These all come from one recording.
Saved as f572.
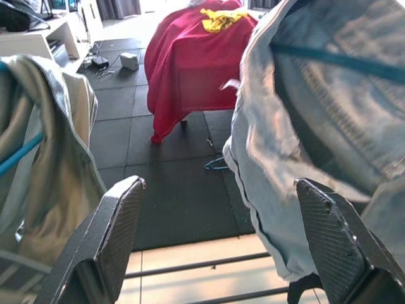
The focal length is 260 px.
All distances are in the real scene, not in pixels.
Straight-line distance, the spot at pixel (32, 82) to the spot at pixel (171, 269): 0.75 m.
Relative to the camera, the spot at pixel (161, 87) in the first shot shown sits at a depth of 1.13 m.
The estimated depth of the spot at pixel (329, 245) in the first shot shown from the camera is 0.08 m.
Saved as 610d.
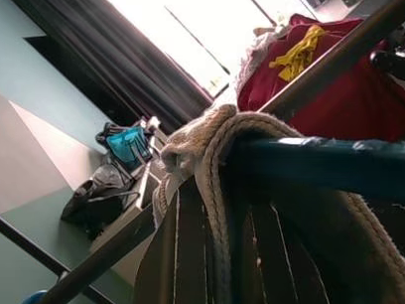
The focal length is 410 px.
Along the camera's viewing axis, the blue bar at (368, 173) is 0.07 m out.
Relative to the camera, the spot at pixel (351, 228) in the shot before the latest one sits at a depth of 0.07 m.
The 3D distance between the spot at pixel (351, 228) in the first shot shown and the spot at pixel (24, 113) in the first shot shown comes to 0.31 m.
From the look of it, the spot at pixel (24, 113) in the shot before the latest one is 0.27 m from the camera.
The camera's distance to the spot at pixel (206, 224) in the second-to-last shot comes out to 0.95 m.
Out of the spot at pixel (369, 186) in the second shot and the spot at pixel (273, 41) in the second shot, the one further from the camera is the spot at pixel (273, 41) in the second shot.
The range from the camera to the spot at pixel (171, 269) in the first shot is 0.85 m.
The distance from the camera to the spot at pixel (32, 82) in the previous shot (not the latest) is 0.26 m.
